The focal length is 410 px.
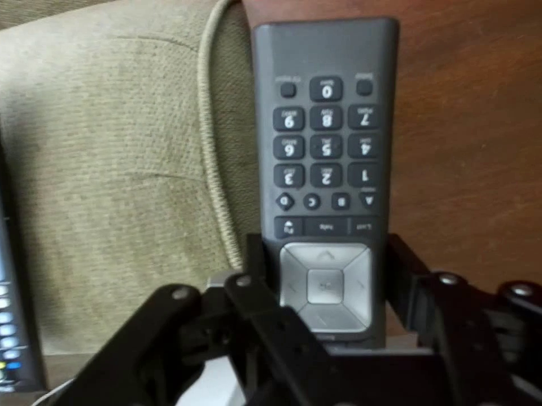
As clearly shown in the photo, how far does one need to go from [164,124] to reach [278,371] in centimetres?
20.0

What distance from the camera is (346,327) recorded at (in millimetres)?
155

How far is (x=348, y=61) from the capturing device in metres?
0.143

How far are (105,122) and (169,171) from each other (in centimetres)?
5.2

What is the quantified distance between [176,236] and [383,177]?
14.7 cm

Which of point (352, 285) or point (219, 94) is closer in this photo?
point (352, 285)

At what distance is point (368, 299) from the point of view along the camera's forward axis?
6.05 inches

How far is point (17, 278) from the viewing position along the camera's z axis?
24.7cm

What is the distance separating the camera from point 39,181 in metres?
0.252

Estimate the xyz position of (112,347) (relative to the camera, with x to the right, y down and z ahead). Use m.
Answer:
(-0.036, 0.033, 0.093)

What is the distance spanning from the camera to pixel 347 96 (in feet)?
0.473

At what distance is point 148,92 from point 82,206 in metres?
0.083

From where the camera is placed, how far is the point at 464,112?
1.065 ft

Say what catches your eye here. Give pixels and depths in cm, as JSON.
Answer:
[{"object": "brown table", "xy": [493, 141], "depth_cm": 32.6}, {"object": "remote control", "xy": [327, 136], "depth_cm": 14.6}]

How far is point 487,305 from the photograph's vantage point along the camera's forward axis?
122mm

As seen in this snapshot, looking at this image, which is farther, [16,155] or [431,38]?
[431,38]

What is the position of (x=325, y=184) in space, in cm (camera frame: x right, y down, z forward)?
(1.9, -0.7, 14.8)
